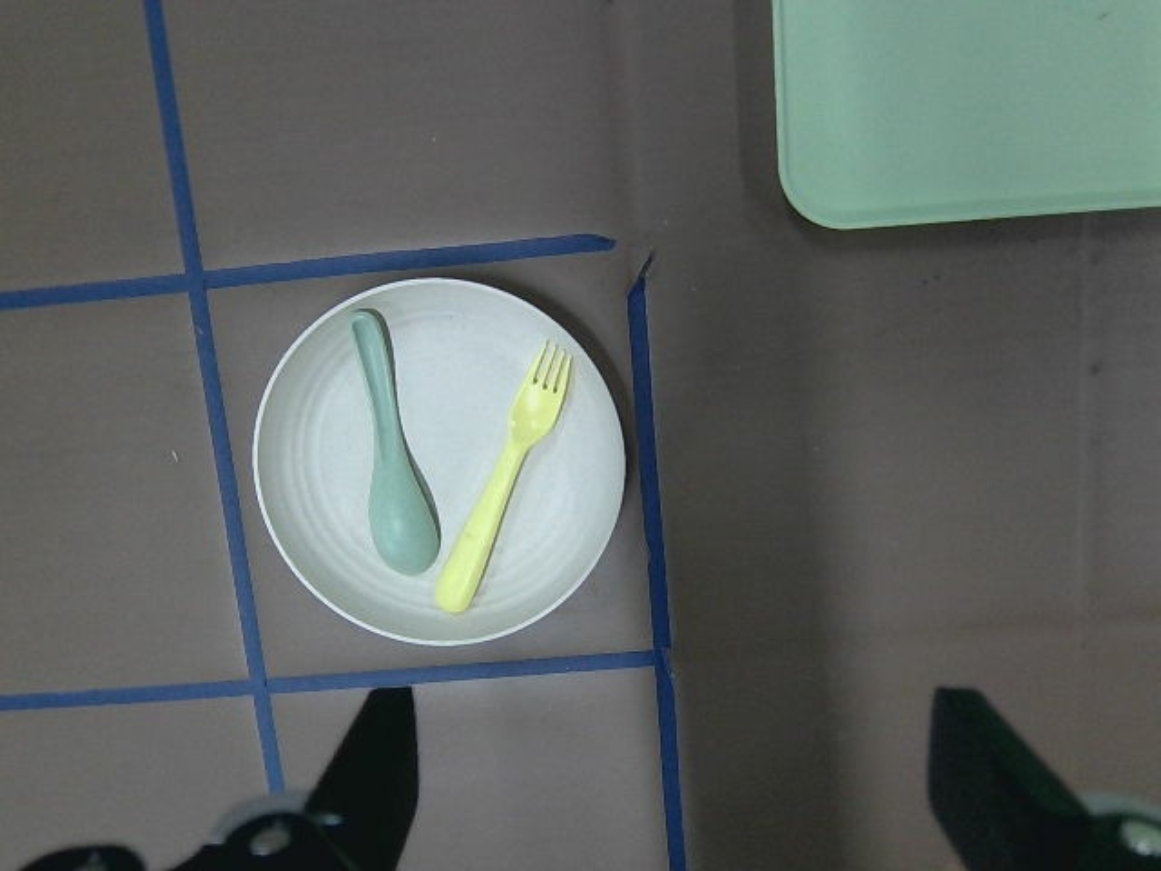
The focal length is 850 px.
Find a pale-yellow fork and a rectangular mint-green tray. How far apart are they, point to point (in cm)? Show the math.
Pale-yellow fork: pixel (505, 478), depth: about 47.1 cm
Rectangular mint-green tray: pixel (962, 109), depth: about 44.3 cm
Offset across the image: about 31.0 cm
Depth offset = 47.1 - 44.3 = 2.8 cm
Straight-line distance = sqrt(offset across the image^2 + depth offset^2) = sqrt(31.0^2 + 2.8^2) = 31.1 cm
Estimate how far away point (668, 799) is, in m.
0.515
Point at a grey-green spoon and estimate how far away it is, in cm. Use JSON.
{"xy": [392, 474], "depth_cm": 47.3}
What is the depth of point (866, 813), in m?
0.513
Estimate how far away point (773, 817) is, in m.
0.515
